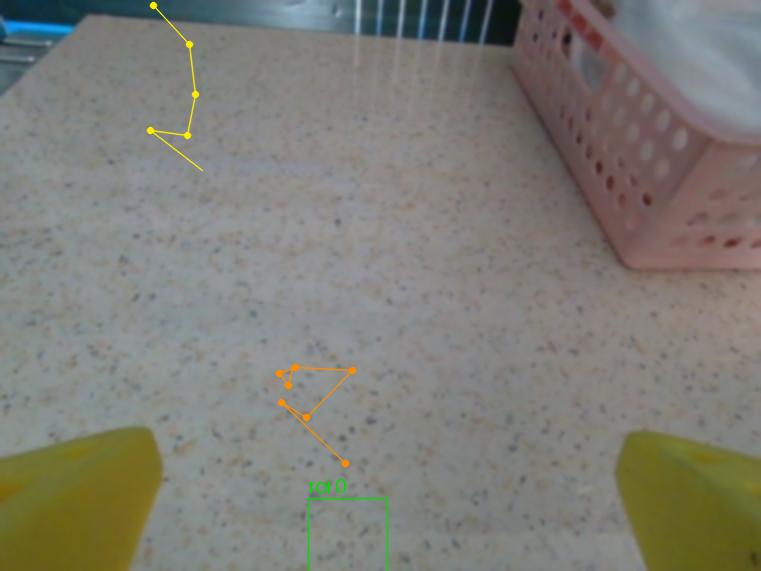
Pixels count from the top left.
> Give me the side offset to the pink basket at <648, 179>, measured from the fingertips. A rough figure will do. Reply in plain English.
Best guess: 12 centimeters to the right.
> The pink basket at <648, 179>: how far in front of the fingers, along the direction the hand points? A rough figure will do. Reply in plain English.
The pink basket at <648, 179>: 14 centimeters.
